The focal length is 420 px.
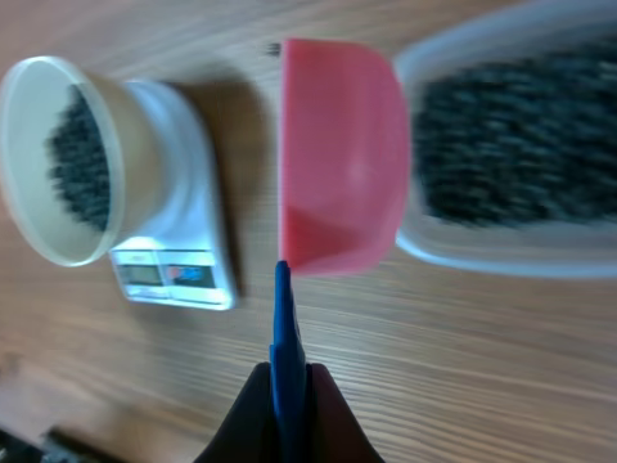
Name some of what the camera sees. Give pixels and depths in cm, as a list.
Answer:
- bean-filled tub [554, 142]: 21.9 cm

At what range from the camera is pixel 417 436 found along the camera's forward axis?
337 millimetres

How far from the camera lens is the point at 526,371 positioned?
284mm

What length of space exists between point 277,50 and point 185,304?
0.253 metres

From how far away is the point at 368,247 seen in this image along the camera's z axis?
123mm

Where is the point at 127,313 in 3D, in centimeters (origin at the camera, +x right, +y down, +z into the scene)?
(-21.8, 9.9, 49.5)

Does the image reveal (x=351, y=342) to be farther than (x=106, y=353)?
No

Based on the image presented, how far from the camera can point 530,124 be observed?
0.222 metres

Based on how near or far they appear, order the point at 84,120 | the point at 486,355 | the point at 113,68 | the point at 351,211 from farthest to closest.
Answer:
the point at 113,68, the point at 84,120, the point at 486,355, the point at 351,211

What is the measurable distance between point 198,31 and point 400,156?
0.990 feet

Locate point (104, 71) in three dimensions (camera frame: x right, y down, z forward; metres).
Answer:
(-0.212, -0.167, 0.423)

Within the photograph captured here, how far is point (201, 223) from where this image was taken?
1.209 ft

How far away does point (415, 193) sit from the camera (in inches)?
9.83

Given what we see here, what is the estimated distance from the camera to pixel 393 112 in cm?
12.2

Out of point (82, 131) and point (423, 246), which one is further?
point (82, 131)

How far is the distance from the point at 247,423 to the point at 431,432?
0.312 m

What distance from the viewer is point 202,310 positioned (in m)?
0.428

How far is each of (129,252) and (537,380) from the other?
0.379m
